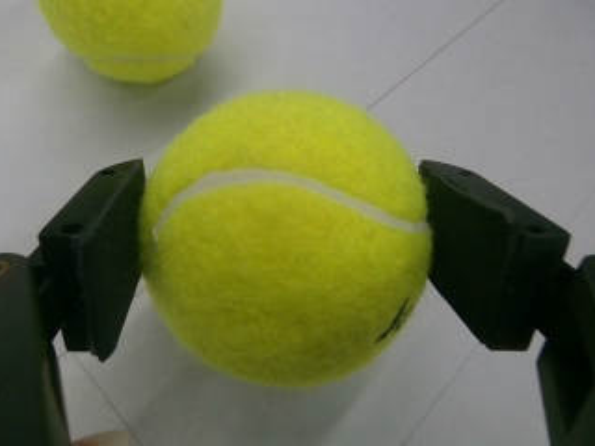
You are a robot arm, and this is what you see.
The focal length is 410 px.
### To grasp the tennis ball @ (285, 231), what opening width is needed in centimetres? Format: JSON
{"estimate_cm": 6.8}

